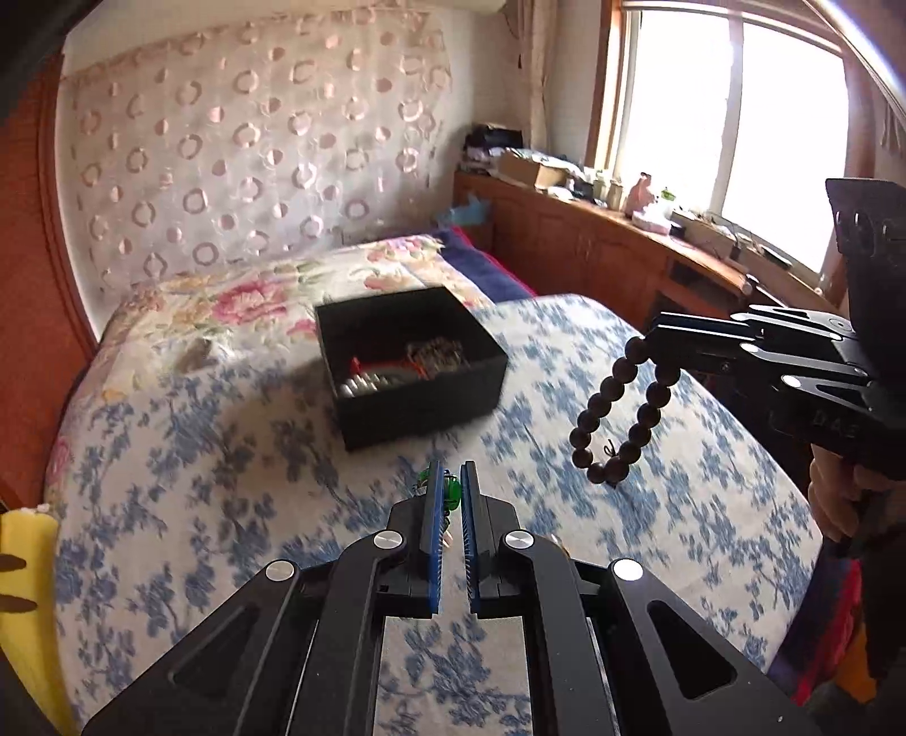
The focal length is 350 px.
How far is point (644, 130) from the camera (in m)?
1.29
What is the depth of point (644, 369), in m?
0.36
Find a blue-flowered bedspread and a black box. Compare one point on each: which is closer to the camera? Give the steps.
Blue-flowered bedspread: pixel (221, 471), depth ≈ 21.5 cm
Black box: pixel (369, 328), depth ≈ 31.6 cm
Compare the depths: 21.5 < 31.6
Closer to the camera: blue-flowered bedspread
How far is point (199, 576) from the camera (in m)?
0.15
